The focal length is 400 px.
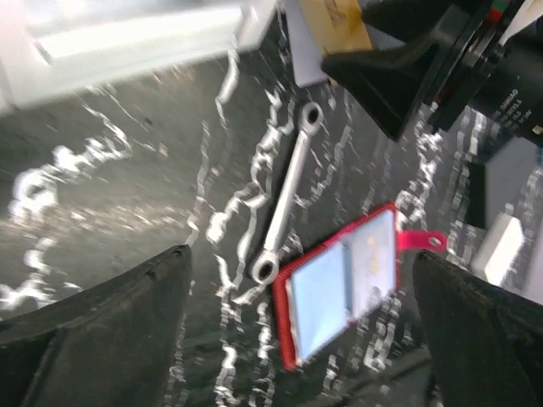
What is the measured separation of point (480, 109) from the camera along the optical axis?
227 mm

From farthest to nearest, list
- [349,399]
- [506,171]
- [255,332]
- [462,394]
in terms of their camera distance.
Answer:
[506,171] → [349,399] → [255,332] → [462,394]

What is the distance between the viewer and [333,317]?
14.30 inches

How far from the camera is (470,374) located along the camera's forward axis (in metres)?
0.093

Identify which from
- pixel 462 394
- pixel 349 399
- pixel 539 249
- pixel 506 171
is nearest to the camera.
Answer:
pixel 462 394

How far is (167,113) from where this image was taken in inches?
9.16

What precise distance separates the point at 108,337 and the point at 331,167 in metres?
0.258

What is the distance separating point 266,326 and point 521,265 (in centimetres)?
62.0

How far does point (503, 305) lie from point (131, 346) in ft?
0.293

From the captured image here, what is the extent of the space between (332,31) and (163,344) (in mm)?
248

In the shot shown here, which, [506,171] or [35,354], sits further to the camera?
[506,171]

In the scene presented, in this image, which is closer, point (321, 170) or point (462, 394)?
point (462, 394)

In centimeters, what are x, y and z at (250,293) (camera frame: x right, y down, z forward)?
(-1.5, 6.9, 30.6)

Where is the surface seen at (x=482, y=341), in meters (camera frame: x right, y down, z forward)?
(0.048, 0.032, 0.087)

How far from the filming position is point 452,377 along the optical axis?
10.4 centimetres

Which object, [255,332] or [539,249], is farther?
[539,249]

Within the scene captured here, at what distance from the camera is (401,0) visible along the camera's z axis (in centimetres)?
26.5

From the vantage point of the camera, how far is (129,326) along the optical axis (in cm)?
10.2

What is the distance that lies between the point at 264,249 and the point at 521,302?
0.222 m

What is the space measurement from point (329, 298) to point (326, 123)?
0.502ft

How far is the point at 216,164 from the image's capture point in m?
0.260

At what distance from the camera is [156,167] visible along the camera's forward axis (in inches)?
9.30

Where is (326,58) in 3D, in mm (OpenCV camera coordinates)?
(40, -103, 281)
